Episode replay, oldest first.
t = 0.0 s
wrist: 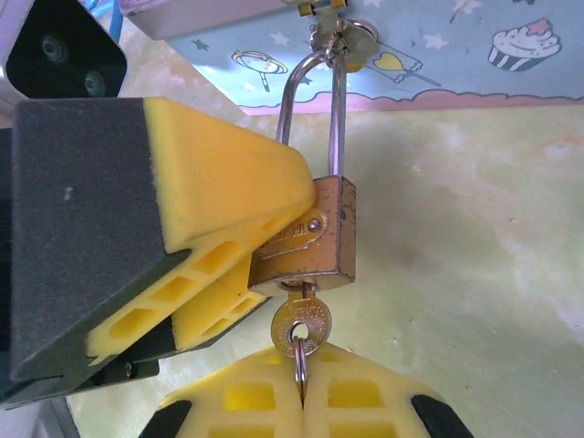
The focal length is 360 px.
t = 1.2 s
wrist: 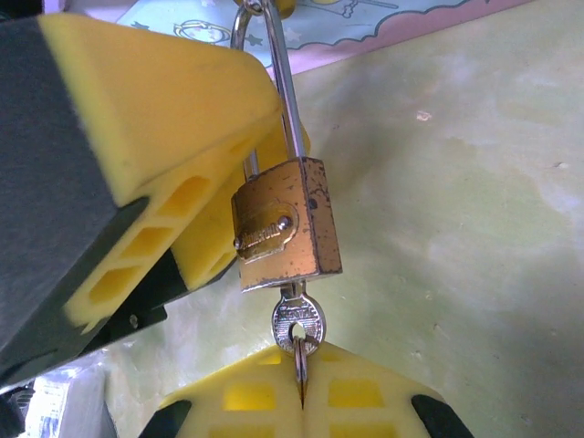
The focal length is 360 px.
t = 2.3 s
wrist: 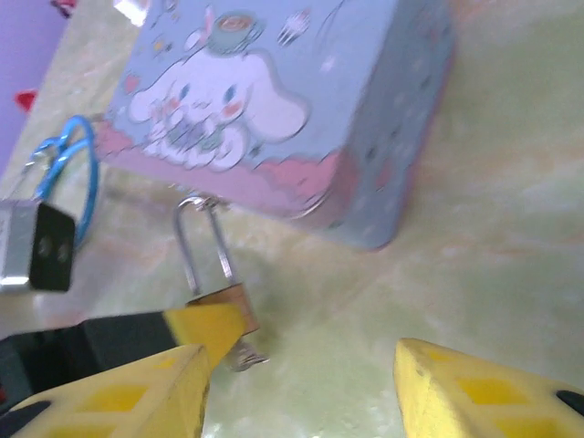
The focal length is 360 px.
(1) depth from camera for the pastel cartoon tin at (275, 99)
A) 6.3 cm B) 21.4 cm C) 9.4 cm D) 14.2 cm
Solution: D
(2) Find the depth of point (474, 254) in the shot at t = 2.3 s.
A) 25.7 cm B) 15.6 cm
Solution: B
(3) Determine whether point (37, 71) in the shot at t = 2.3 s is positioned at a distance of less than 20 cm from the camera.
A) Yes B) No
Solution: B
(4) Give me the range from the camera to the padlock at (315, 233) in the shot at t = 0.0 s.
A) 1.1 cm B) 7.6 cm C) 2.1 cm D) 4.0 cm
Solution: B
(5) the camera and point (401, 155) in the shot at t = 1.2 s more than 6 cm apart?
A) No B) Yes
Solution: B
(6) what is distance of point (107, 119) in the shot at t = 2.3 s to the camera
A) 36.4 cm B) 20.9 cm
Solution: B
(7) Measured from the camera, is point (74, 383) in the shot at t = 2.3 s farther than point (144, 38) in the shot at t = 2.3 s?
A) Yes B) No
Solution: B
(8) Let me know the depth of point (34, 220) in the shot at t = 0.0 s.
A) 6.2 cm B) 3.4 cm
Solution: A
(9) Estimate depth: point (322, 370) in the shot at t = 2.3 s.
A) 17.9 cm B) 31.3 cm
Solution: A
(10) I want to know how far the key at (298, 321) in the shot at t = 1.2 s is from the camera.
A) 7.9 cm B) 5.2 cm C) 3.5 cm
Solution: A
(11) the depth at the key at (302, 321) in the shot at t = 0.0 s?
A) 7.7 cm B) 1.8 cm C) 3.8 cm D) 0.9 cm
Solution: A
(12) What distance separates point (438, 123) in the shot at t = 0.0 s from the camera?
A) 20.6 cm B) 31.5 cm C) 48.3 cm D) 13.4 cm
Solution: D
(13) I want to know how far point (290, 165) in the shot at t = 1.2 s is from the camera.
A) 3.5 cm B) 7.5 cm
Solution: B
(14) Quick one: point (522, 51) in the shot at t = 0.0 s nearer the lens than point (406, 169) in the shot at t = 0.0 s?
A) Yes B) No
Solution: A
